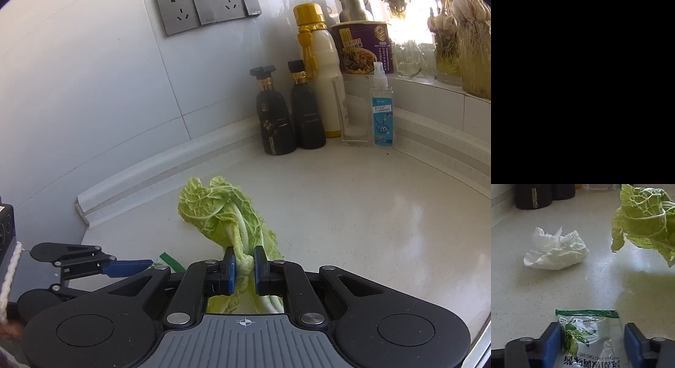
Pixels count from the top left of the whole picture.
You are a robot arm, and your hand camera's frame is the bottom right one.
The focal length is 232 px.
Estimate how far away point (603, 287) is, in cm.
19.8
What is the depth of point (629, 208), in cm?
14.8
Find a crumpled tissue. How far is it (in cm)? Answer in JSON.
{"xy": [555, 249], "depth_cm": 20.4}
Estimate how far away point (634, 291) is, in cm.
19.5
